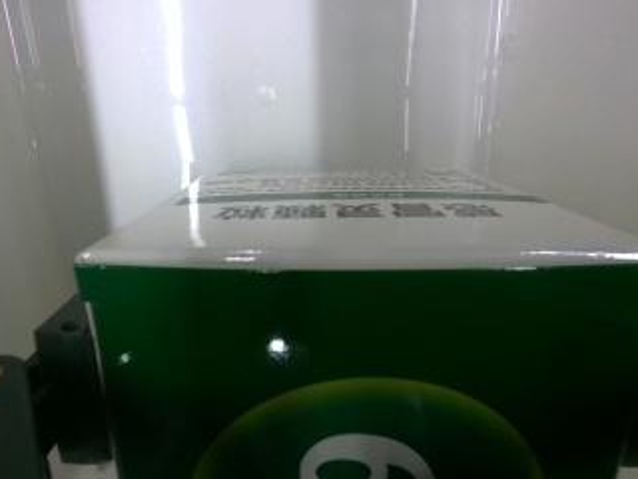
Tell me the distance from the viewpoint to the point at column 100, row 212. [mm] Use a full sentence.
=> Measured from the camera, the point at column 100, row 212 is 149 millimetres away.
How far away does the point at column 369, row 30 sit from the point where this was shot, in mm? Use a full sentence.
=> From the lens, the point at column 369, row 30 is about 139 millimetres away.
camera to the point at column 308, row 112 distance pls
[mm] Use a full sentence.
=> The point at column 308, row 112 sits 145 millimetres from the camera.
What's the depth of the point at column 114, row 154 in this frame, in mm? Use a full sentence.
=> Measured from the camera, the point at column 114, row 154 is 144 millimetres away.
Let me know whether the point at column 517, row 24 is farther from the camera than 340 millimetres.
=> No
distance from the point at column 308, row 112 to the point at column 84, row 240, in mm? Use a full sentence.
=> As the crow flies, the point at column 308, row 112 to the point at column 84, row 240 is 91 millimetres.
